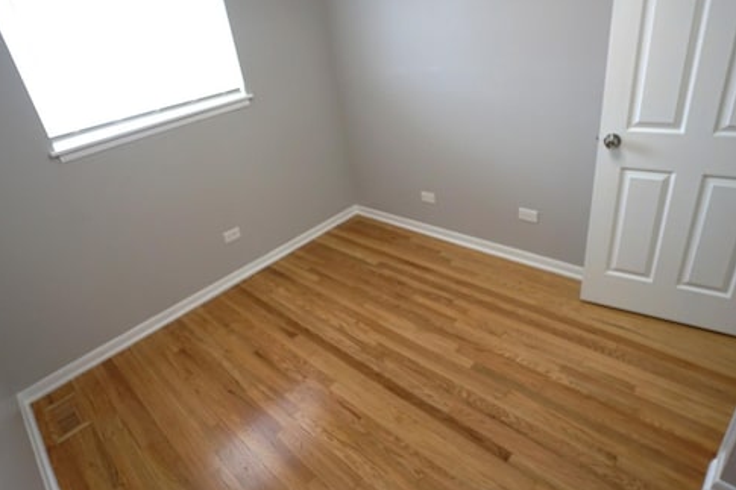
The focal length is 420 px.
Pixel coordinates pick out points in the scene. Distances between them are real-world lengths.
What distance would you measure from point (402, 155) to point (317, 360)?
165 cm

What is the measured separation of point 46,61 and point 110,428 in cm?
182

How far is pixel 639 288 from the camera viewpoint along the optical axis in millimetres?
2204

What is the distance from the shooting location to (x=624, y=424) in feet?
5.76

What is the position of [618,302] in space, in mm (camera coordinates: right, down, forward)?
(1371, 310, 2298)

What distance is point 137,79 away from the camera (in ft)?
7.76

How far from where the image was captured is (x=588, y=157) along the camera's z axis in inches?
88.7

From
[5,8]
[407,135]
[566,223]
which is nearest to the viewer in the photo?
[5,8]

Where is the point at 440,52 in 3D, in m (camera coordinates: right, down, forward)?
(0.46, -1.21, 2.55)

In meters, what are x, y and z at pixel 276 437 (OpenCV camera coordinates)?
(-0.40, 0.85, 1.93)

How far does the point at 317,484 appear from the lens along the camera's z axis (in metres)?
1.72

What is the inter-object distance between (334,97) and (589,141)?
1935 mm

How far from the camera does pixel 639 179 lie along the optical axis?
1.97 metres

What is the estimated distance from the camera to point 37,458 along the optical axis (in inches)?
75.3

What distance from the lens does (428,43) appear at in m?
2.58

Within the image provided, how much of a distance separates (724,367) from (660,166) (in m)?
0.96

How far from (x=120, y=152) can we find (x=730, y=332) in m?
3.29

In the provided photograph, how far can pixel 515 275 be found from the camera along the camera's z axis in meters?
2.70

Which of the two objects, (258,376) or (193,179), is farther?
(193,179)

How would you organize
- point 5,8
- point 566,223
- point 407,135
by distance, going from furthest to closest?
1. point 407,135
2. point 566,223
3. point 5,8

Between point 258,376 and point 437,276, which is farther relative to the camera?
point 437,276

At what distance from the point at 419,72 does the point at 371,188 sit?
113cm
